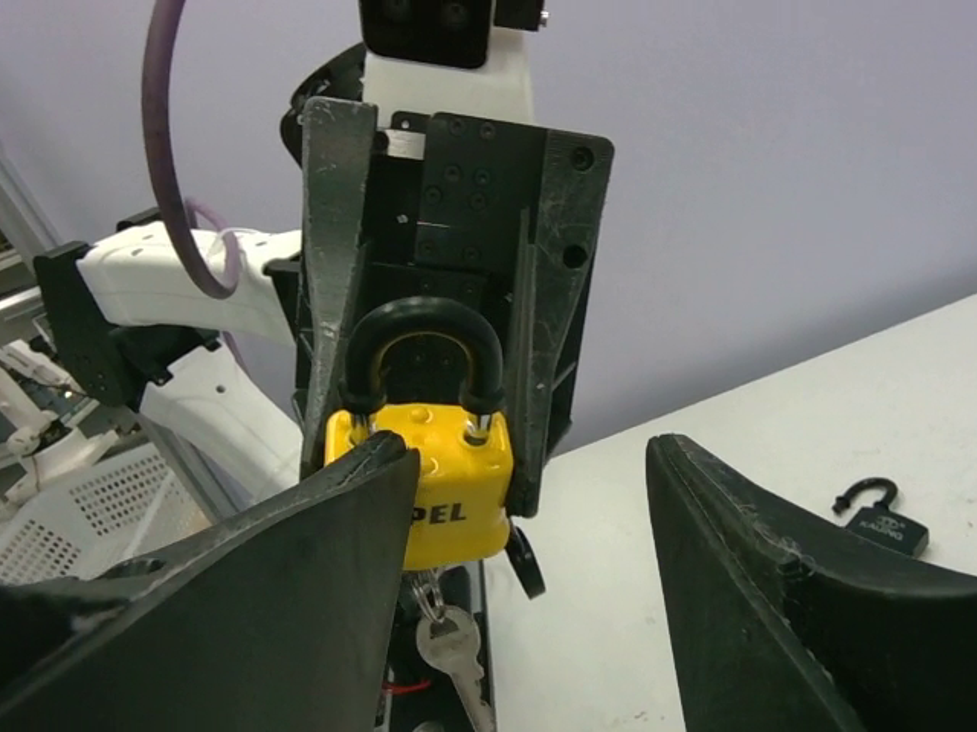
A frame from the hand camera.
- When a scanner sweeps this picture from top to bottom, does it reach the black shackle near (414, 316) earlier than the brass padlock?
- Yes
- Which of the brass padlock or the black shackle would a wiper moving upward from the image's bottom border reach sooner?
- The brass padlock
